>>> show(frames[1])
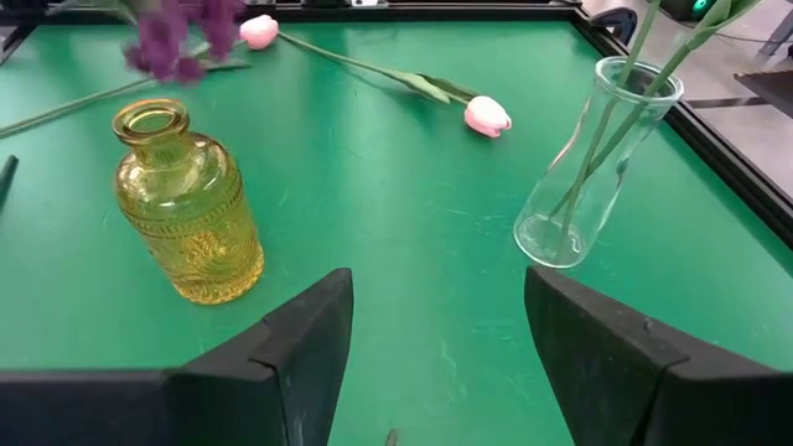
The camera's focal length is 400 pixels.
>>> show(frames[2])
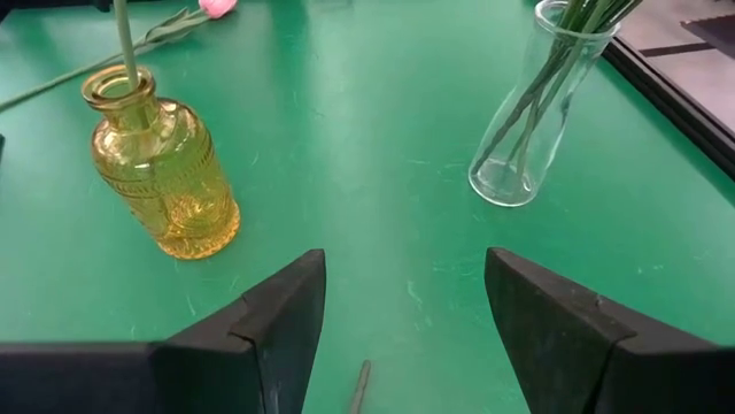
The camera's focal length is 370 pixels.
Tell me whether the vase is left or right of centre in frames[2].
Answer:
right
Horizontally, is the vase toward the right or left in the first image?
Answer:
left
